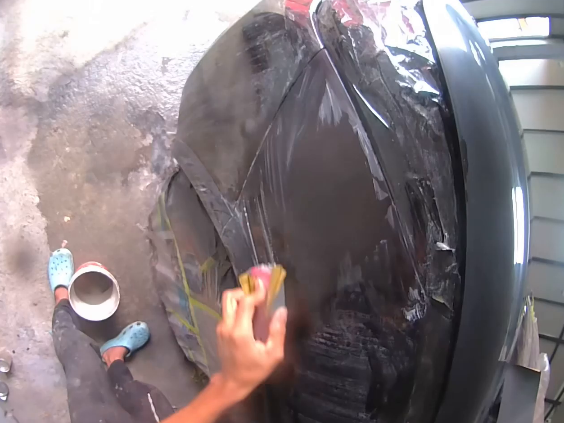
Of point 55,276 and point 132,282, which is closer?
point 55,276

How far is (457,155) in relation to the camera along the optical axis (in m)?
0.26

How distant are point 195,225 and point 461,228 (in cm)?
55.1

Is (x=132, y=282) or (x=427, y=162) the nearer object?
(x=427, y=162)

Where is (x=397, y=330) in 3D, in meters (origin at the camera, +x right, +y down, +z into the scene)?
(0.138, 0.133, 0.282)

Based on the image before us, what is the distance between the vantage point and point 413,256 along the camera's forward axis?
27.4 cm

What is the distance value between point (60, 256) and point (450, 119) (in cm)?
117.4

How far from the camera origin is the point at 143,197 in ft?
3.42

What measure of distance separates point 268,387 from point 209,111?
514 mm

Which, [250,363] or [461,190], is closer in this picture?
[461,190]

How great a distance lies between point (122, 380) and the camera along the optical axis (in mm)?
706

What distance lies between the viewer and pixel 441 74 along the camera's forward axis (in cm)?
26.0

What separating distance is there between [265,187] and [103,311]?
874 millimetres

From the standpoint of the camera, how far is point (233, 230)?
0.43 m

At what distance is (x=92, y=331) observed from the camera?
0.84 metres

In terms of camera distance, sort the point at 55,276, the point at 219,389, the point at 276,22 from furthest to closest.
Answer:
the point at 55,276 → the point at 276,22 → the point at 219,389

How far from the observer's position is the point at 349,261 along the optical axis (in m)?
0.31

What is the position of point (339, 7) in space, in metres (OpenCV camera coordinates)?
(0.090, -0.279, 0.300)

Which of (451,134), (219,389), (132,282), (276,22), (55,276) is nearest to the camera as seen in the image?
(451,134)

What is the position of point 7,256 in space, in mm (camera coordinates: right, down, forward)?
(-1032, 156, 651)

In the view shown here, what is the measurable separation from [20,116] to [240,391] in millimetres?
1180

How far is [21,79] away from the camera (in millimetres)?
625

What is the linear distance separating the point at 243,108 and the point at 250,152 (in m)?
0.07
